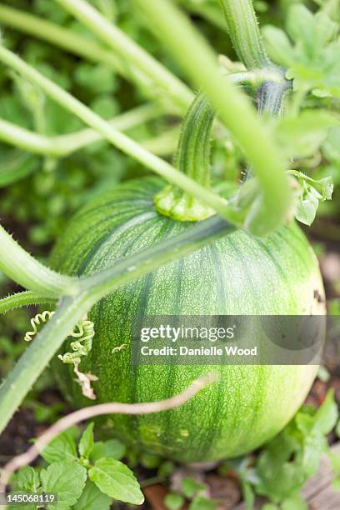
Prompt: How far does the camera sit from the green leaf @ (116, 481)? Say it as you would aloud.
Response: seventy-nine centimetres

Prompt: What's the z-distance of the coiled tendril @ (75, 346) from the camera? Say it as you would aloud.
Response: eighty-one centimetres

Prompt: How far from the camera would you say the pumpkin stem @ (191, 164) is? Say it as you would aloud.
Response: eighty-eight centimetres

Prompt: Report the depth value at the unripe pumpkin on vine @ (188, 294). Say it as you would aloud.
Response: eighty-five centimetres

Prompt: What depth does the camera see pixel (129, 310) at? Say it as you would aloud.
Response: eighty-six centimetres

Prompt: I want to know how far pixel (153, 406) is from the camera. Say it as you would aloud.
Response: eighty-five centimetres

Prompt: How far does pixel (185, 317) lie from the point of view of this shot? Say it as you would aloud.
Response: eighty-five centimetres

